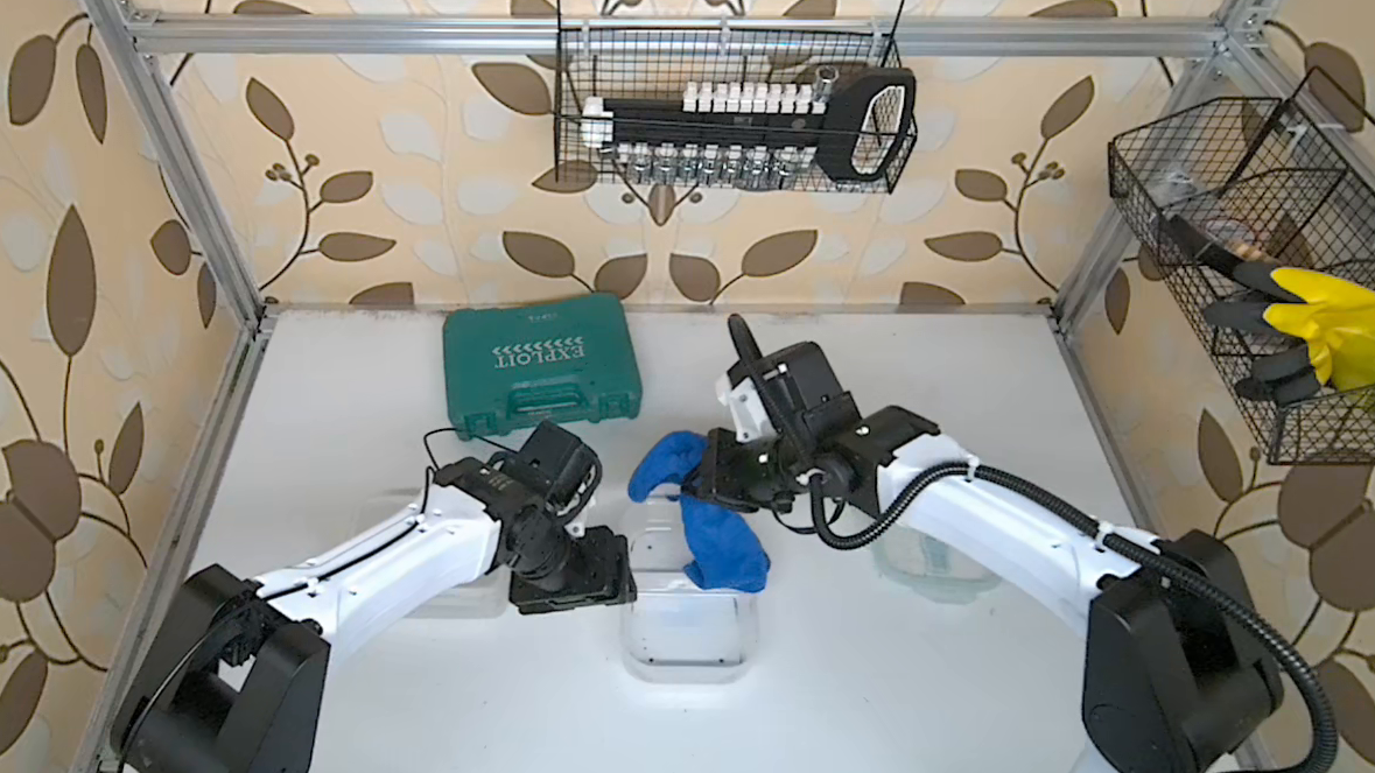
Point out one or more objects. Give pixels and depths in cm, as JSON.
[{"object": "green plastic tool case", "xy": [553, 362], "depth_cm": 110.2}]
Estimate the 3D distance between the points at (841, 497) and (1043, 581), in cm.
15.7
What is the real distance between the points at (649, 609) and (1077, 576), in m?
0.516
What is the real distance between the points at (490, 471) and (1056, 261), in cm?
93.0
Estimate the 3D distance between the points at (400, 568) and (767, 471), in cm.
34.9
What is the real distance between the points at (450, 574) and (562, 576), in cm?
18.3
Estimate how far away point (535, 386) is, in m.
1.086
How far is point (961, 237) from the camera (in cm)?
115.6
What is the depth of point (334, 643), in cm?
48.0
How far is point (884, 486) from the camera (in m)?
0.618
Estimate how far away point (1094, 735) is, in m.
0.511
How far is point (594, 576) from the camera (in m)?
0.771
